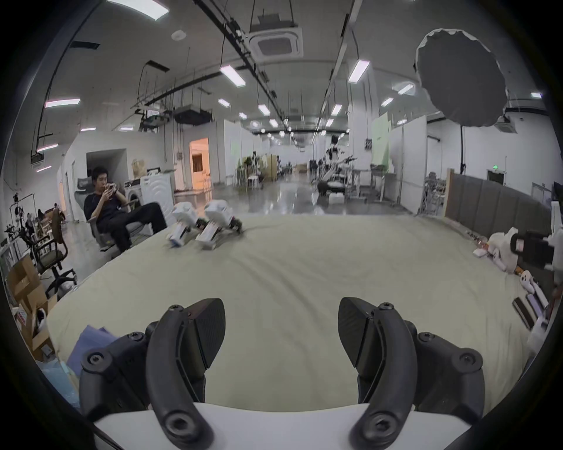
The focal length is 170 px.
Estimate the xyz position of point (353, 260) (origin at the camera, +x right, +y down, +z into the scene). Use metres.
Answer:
(0.234, 0.114, 0.500)

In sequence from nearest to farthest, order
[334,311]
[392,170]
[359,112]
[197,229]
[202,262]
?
[334,311] → [202,262] → [197,229] → [392,170] → [359,112]

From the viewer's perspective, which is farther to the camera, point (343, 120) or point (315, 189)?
point (343, 120)

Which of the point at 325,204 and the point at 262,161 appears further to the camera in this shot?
the point at 262,161

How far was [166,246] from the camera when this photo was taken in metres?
0.636

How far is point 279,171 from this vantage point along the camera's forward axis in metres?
6.719

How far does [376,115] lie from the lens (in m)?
4.311

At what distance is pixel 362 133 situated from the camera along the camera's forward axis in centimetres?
464.2

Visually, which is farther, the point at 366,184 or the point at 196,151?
the point at 196,151

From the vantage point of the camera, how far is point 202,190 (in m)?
5.843

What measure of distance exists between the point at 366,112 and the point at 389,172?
3.085m

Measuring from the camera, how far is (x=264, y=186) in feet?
18.801

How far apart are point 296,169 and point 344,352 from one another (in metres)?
6.831

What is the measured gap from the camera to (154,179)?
1818 mm

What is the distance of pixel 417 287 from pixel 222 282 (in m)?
0.542

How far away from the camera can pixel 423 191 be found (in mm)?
2004

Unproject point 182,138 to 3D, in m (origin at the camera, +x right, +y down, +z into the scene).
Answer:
(-4.354, -3.848, 5.829)

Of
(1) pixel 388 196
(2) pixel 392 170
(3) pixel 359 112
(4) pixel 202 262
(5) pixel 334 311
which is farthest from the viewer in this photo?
(3) pixel 359 112

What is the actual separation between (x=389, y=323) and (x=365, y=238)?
66.3 centimetres

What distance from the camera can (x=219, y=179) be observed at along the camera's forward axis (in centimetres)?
633.5

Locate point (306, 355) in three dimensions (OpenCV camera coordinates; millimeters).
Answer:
(42, 221, 225)

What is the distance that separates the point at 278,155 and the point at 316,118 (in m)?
2.511

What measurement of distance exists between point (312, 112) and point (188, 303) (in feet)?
26.449
